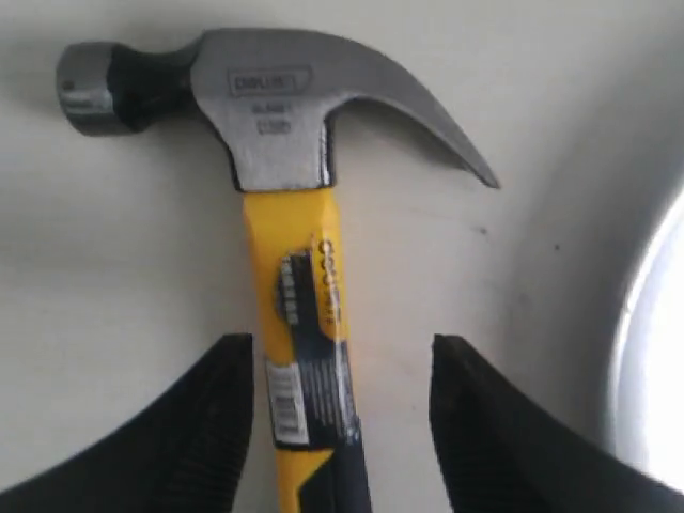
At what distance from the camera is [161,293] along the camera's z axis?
162mm

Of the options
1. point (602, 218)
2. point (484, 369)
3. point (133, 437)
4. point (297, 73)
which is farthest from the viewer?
point (602, 218)

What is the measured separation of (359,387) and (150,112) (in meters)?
0.10

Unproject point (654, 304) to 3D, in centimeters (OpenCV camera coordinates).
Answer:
(8.8, 2.0, 14.9)

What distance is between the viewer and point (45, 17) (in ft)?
0.49

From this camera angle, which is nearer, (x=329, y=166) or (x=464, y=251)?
(x=329, y=166)

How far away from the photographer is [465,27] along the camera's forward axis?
0.15m

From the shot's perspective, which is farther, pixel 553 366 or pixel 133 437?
pixel 553 366

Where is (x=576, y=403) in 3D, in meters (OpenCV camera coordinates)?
(0.073, 0.053, 0.164)

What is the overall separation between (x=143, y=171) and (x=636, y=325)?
14.8 centimetres

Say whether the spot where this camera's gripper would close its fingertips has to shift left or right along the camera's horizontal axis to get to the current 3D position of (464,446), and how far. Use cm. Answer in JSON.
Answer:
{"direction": "right", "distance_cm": 2.1}

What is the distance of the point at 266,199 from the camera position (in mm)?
134

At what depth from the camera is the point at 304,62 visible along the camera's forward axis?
12.7 cm

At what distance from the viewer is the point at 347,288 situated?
0.16 meters

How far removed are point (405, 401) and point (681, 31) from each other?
13.2cm

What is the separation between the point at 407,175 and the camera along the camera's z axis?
0.504 feet

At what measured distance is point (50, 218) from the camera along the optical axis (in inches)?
6.25

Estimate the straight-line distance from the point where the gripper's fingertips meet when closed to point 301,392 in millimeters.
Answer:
29

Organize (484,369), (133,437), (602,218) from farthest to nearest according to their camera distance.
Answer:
(602,218) → (484,369) → (133,437)

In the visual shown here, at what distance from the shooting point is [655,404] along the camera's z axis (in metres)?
0.15

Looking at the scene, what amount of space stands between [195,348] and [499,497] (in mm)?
112

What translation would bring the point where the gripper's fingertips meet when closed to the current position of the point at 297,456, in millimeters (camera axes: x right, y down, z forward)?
(-13, 31, 28)

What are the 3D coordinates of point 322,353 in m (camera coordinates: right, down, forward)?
(-0.005, 0.032, 0.142)

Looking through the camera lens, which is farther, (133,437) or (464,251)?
(464,251)

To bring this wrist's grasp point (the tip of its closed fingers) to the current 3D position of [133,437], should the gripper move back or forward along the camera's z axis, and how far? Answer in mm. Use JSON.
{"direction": "back", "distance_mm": 45}

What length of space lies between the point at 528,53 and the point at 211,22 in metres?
0.09

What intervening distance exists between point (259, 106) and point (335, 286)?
50 mm
